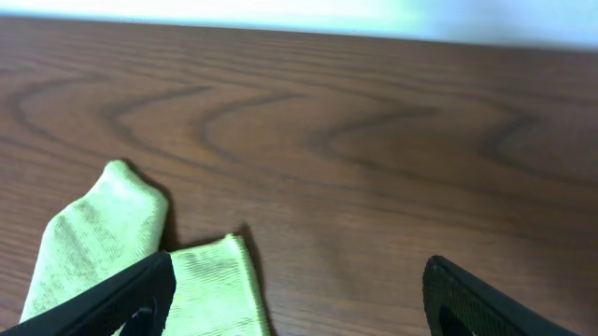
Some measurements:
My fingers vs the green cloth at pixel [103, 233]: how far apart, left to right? left 15.7 centimeters
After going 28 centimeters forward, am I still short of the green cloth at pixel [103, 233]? no
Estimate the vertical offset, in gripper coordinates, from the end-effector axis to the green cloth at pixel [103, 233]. down 7.9 centimeters
